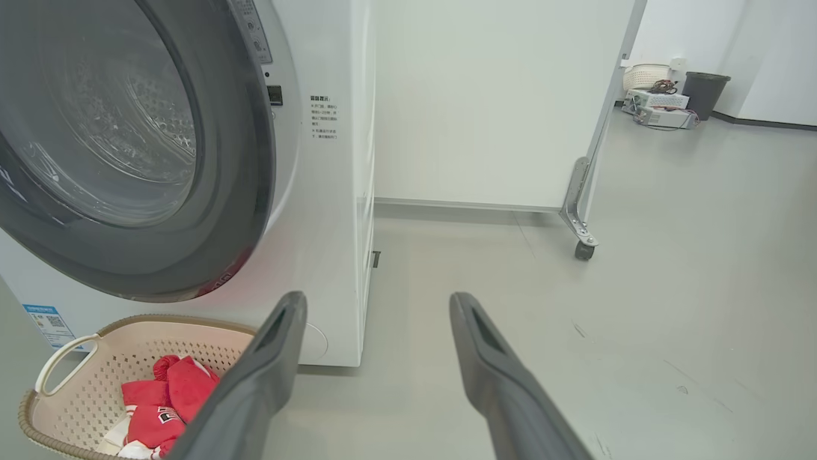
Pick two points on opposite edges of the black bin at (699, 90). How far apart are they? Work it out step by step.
Actual size: about 23.1 cm
Edges: (685, 82), (718, 100)
Apparent size = sqrt((718 - 685)^2 + (100 - 82)^2) = 38 px
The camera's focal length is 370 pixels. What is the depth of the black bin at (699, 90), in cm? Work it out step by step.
Depth = focal length * actual size / apparent size = 370 * 23.1 / 38 = 224.9 cm
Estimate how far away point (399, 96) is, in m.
0.907
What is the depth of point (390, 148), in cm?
99.4
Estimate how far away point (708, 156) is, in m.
1.708
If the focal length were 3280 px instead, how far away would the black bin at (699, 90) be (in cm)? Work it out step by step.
Depth = focal length * actual size / apparent size = 3280 * 23.1 / 38 = 1993.9 cm
